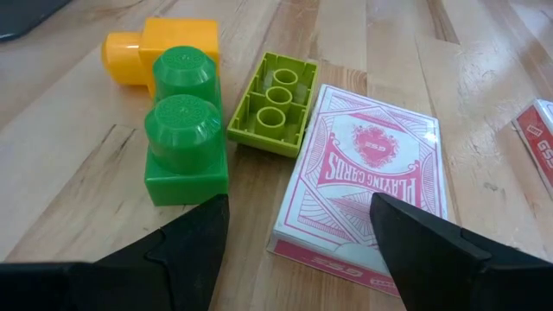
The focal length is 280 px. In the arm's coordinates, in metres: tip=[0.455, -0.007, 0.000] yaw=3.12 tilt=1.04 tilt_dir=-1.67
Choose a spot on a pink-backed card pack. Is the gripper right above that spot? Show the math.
Pink-backed card pack: at (367, 187)
Going straight down, the gripper lands at: (304, 206)
Offset right in the picture ≈ 0.025 m
Offset up in the picture ≈ 0.008 m
Picture right, in the arm's axes = (cos(yaw), sin(yaw)) = (cos(3.12), sin(3.12)) = (-1.000, 0.022)
Picture up, in the arm's axes = (-sin(yaw), cos(yaw)) = (-0.022, -1.000)
Move = offset right · picture right + offset up · picture up = 0.025 · (-1.000, 0.022) + 0.008 · (-0.022, -1.000) = (-0.025, -0.007) m
New position = tip + move = (0.455, -0.007) + (-0.025, -0.007) = (0.430, -0.014) m
Distance to move = √((-0.025)² + (-0.007)²) = 0.026 m
Lined up (within 0.02 m)? 0.026 ≥ 0.02, so no
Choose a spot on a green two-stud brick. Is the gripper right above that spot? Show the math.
Green two-stud brick: at (184, 130)
Going straight down, the gripper lands at: (304, 206)
Offset right in the picture ≈ -0.045 m
Offset up in the picture ≈ 0.013 m
Picture right, in the arm's axes = (cos(yaw), sin(yaw)) = (cos(3.12), sin(3.12)) = (-1.000, 0.022)
Picture up, in the arm's axes = (-sin(yaw), cos(yaw)) = (-0.022, -1.000)
Move = offset right · picture right + offset up · picture up = -0.045 · (-1.000, 0.022) + 0.013 · (-0.022, -1.000) = (0.045, -0.014) m
New position = tip + move = (0.455, -0.007) + (0.045, -0.014) = (0.500, -0.021) m
Distance to move = √(0.045² + (-0.014)²) = 0.047 m
Lined up (within 0.02 m)? 0.047 ≥ 0.02, so no
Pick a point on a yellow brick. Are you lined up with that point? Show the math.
Yellow brick: at (183, 33)
Going straight down, the gripper lands at: (304, 206)
Offset right in the picture ≈ -0.059 m
Offset up in the picture ≈ 0.075 m
Picture right, in the arm's axes = (cos(yaw), sin(yaw)) = (cos(3.12), sin(3.12)) = (-1.000, 0.022)
Picture up, in the arm's axes = (-sin(yaw), cos(yaw)) = (-0.022, -1.000)
Move = offset right · picture right + offset up · picture up = -0.059 · (-1.000, 0.022) + 0.075 · (-0.022, -1.000) = (0.057, -0.076) m
New position = tip + move = (0.455, -0.007) + (0.057, -0.076) = (0.512, -0.083) m
Distance to move = √(0.057² + (-0.076)²) = 0.095 m
Lined up (within 0.02 m)? 0.095 ≥ 0.02, so no
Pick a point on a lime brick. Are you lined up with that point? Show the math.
Lime brick: at (274, 102)
Going straight down, the gripper lands at: (304, 206)
Offset right in the picture ≈ -0.014 m
Offset up in the picture ≈ 0.046 m
Picture right, in the arm's axes = (cos(yaw), sin(yaw)) = (cos(3.12), sin(3.12)) = (-1.000, 0.022)
Picture up, in the arm's axes = (-sin(yaw), cos(yaw)) = (-0.022, -1.000)
Move = offset right · picture right + offset up · picture up = -0.014 · (-1.000, 0.022) + 0.046 · (-0.022, -1.000) = (0.013, -0.046) m
New position = tip + move = (0.455, -0.007) + (0.013, -0.046) = (0.468, -0.053) m
Distance to move = √(0.013² + (-0.046)²) = 0.048 m
Lined up (within 0.02 m)? 0.048 ≥ 0.02, so no
